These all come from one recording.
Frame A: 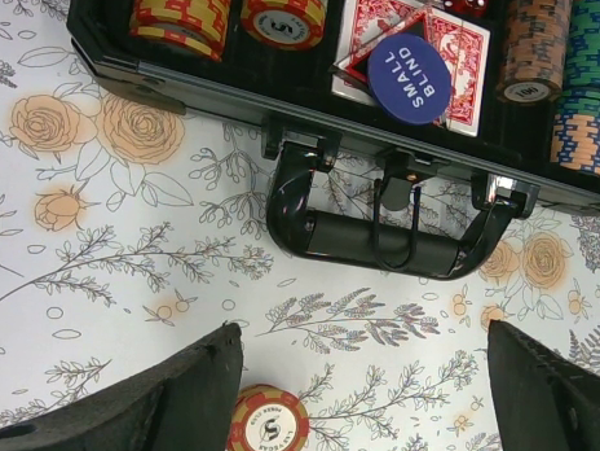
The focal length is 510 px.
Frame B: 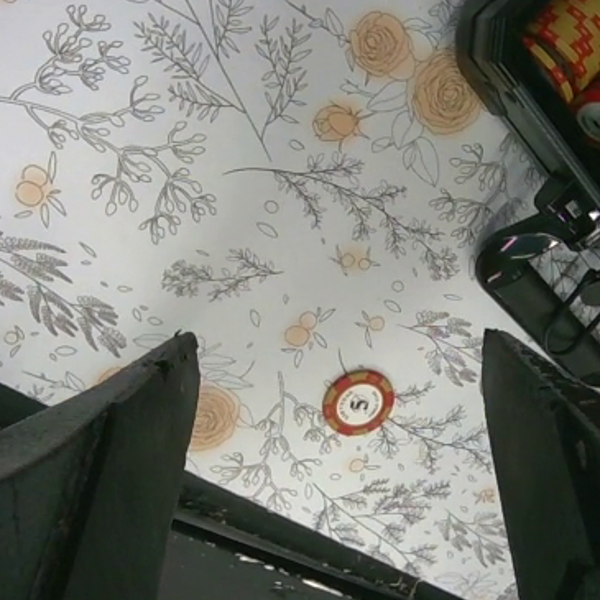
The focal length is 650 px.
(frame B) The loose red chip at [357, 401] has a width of 1.6 inches.
